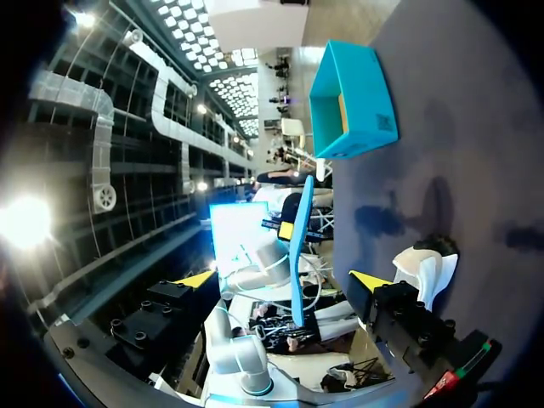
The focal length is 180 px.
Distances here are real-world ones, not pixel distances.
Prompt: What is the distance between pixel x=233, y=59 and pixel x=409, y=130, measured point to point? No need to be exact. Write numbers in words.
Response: Seven hundred forty-two centimetres.

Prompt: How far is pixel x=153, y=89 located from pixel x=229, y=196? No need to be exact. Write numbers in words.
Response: Four hundred ninety-six centimetres.

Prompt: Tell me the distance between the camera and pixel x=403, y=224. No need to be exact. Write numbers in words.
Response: Thirty-seven centimetres.

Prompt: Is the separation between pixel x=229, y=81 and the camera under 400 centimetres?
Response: Nope.

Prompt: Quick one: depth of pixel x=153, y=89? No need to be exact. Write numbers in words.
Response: Two hundred ninety-seven centimetres.

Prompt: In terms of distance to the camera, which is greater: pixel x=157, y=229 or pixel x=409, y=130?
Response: Pixel x=157, y=229.

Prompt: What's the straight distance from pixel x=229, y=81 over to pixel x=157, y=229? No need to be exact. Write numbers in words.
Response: Six hundred thirteen centimetres.

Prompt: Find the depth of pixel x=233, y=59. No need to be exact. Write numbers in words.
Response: Four hundred seventy-nine centimetres.

